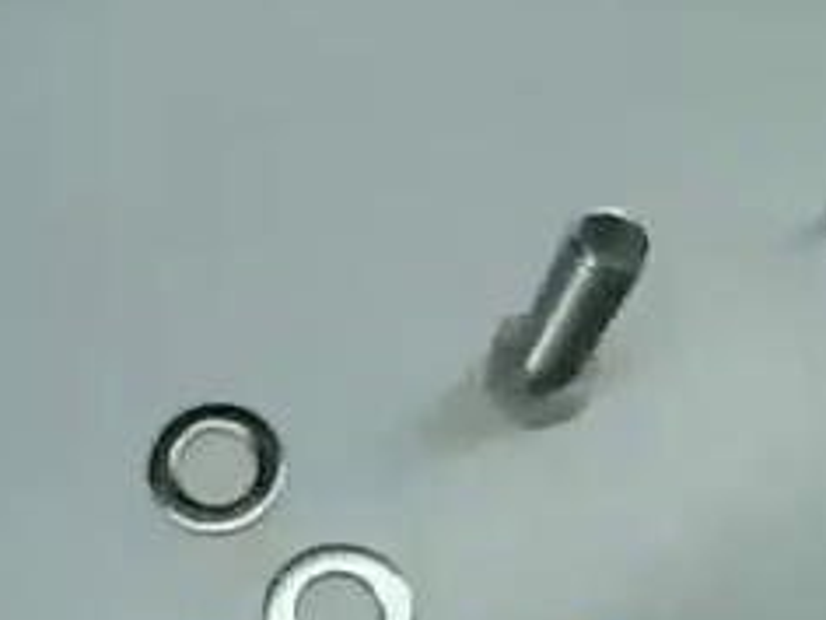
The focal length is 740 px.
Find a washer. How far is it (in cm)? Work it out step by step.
Position in the image: (327, 562)
Endpoints: (267, 618), (411, 618)
Apparent size = 411 - 267 = 144 px
Actual size ≈ 3.6 cm
Depth = focal length * actual size / apparent size = 740 * 3.6 / 144 = 18.5 cm
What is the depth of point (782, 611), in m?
0.183
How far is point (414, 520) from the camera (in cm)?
18.9
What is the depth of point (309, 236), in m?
0.229
